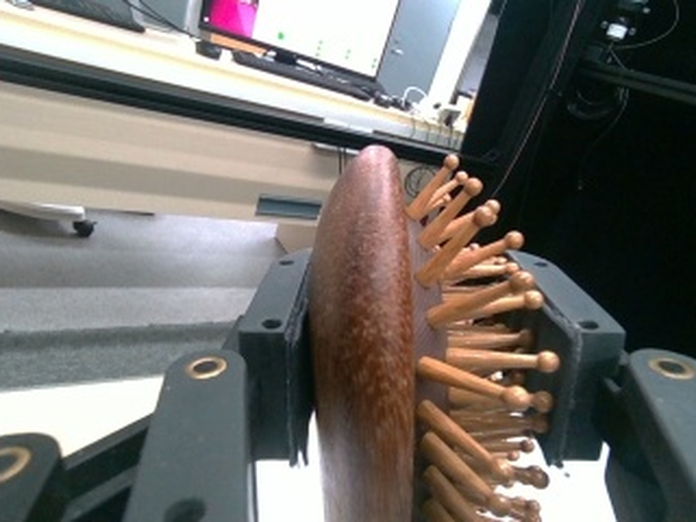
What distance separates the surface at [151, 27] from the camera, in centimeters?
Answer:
137.6 centimeters, roughly.
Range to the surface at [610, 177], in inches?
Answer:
Depth: 50.7 inches.
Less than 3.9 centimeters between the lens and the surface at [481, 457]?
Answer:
No.
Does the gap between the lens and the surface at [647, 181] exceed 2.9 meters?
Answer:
No.
